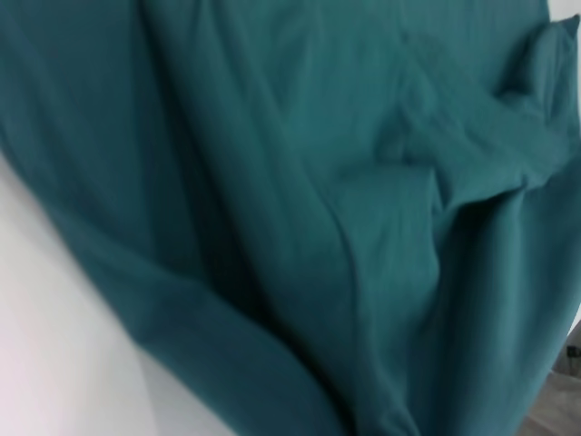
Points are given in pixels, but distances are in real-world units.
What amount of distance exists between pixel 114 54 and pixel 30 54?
0.094 feet

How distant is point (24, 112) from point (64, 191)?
0.029 metres

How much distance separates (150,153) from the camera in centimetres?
21.4

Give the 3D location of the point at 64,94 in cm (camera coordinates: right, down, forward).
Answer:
(-7.7, -4.5, 19.6)

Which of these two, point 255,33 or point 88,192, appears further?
point 255,33

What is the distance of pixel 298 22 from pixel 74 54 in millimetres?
121

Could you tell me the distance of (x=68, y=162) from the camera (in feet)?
0.645

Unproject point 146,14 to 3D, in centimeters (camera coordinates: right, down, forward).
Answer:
(-5.2, -7.8, 21.0)

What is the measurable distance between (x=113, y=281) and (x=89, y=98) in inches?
2.64

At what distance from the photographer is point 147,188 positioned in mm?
214

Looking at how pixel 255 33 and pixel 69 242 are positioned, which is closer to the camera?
pixel 69 242

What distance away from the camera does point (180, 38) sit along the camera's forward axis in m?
0.214

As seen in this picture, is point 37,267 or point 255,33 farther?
point 255,33

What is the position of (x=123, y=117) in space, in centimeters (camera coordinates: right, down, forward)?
(-6.1, -3.9, 20.9)

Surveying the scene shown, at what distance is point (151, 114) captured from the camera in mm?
213

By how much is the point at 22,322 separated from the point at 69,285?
19 mm

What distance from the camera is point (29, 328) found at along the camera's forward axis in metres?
0.184

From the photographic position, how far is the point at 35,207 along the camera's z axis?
19.0 cm

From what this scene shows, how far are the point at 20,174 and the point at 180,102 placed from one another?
0.064 m

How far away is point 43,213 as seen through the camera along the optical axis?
0.628 ft

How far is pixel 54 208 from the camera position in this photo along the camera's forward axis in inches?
7.55
